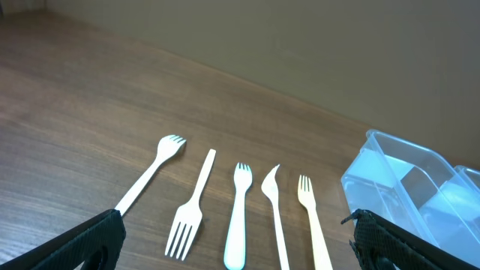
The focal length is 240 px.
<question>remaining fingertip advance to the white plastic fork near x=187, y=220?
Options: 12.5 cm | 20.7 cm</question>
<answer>12.5 cm</answer>
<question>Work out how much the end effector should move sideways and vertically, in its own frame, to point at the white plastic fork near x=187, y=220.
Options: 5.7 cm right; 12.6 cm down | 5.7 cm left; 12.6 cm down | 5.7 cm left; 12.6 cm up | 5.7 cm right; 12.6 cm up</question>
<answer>5.7 cm left; 12.6 cm down</answer>
